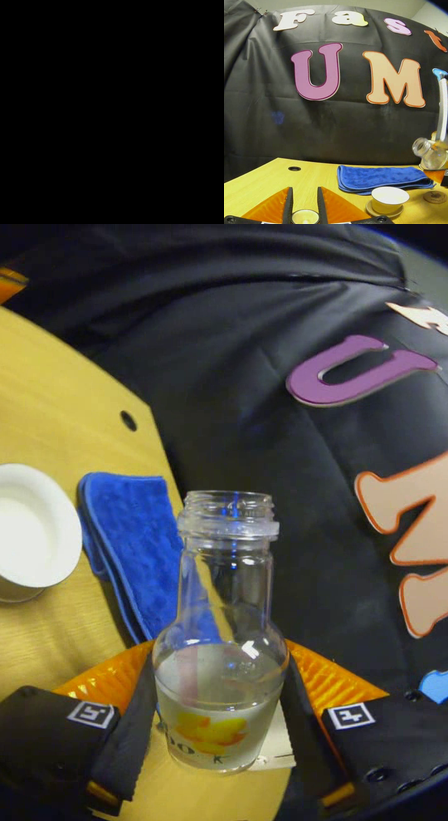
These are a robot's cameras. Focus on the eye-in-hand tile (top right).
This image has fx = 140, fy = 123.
which farther the table seen at (239, 194) vs the blue cloth seen at (380, 178):
The blue cloth.
the point at (272, 104) / the blue cloth seen at (380, 178) distance:
0.624 m.
the point at (304, 198)-the point at (340, 162) closer to camera:
The point at (304, 198).
the point at (272, 104) depth:
0.646 m.
